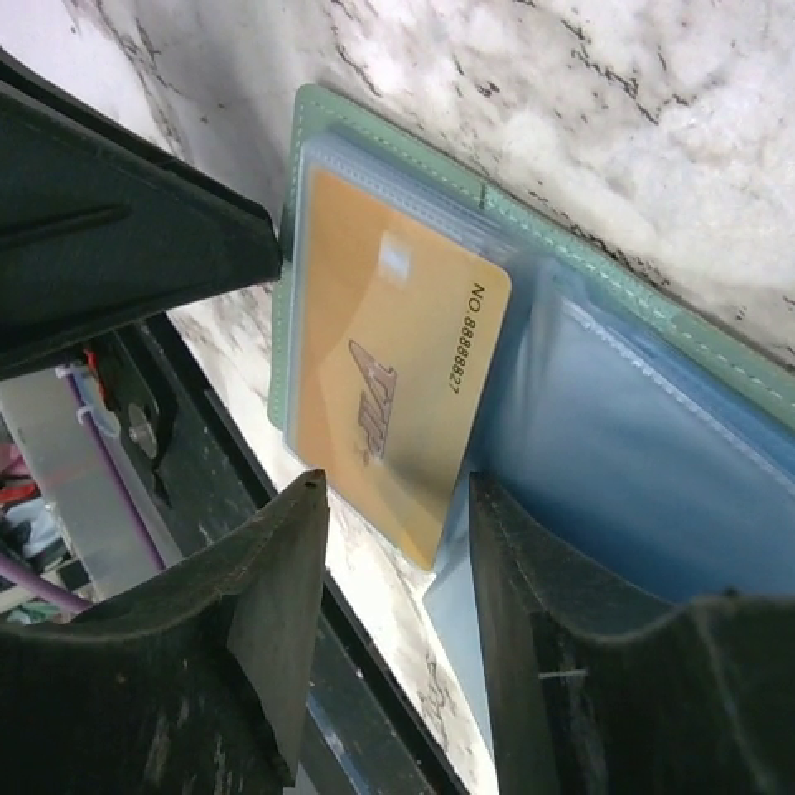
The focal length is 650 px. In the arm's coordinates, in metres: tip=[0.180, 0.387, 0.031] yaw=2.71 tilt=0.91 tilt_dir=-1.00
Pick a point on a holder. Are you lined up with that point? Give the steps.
Holder: at (716, 337)
Going straight down, the gripper lands at: (416, 477)
Offset right in the picture ≈ 0.059 m
Offset up in the picture ≈ 0.047 m
Picture right, in the arm's axes = (cos(yaw), sin(yaw)) = (cos(2.71), sin(2.71)) = (-0.908, 0.418)
Picture up, in the arm's axes = (-sin(yaw), cos(yaw)) = (-0.418, -0.908)
Move = offset right × picture right + offset up × picture up = 0.059 × (-0.908, 0.418) + 0.047 × (-0.418, -0.908) = (-0.073, -0.018) m
New position = tip + move = (0.180, 0.387) + (-0.073, -0.018) = (0.107, 0.369) m
Distance to move = √((-0.073)² + (-0.018)²) = 0.075 m
Lined up (within 0.02 m)? 0.075 ≥ 0.02, so no
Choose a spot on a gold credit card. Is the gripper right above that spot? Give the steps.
Gold credit card: at (385, 381)
Going straight down, the gripper lands at: (416, 477)
Offset right in the picture ≈ -0.008 m
Offset up in the picture ≈ 0.023 m
Picture right, in the arm's axes = (cos(yaw), sin(yaw)) = (cos(2.71), sin(2.71)) = (-0.908, 0.418)
Picture up, in the arm's axes = (-sin(yaw), cos(yaw)) = (-0.418, -0.908)
Move = offset right × picture right + offset up × picture up = -0.008 × (-0.908, 0.418) + 0.023 × (-0.418, -0.908) = (-0.002, -0.024) m
New position = tip + move = (0.180, 0.387) + (-0.002, -0.024) = (0.178, 0.363) m
Distance to move = √((-0.002)² + (-0.024)²) = 0.024 m
Lined up (within 0.02 m)? 0.024 ≥ 0.02, so no
